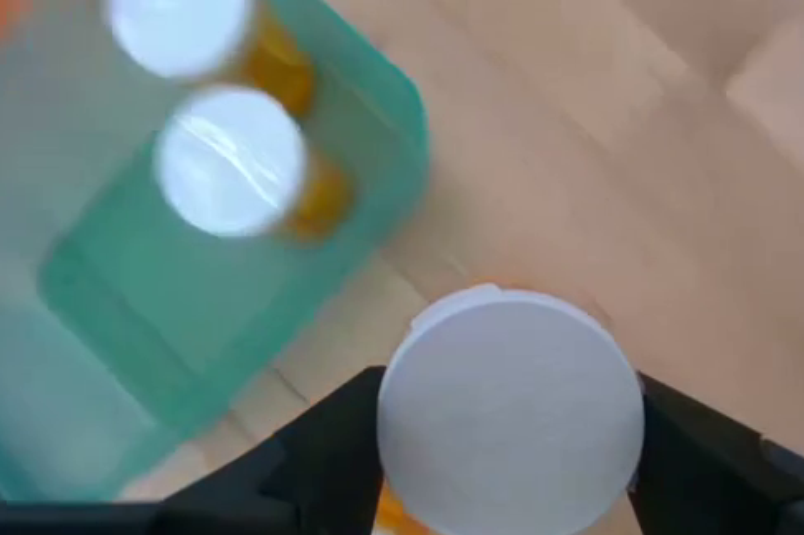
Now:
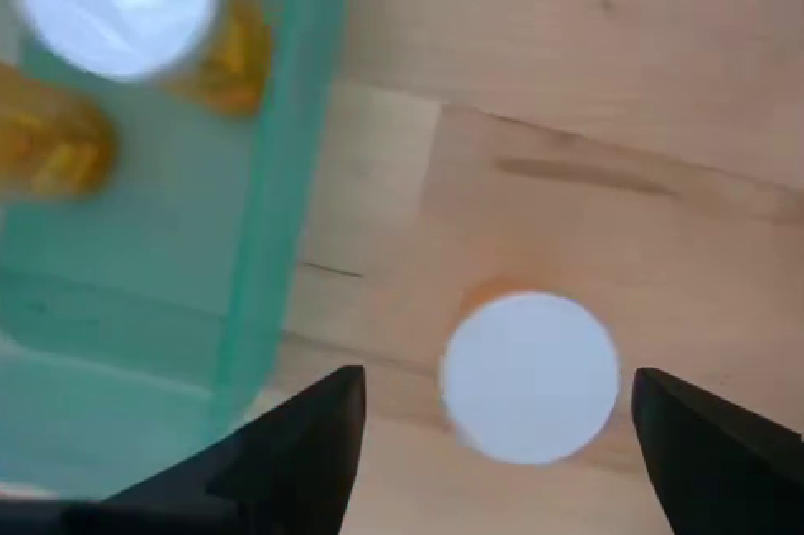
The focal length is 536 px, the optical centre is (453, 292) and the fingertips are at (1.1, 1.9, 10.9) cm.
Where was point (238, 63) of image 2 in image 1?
[311, 210]
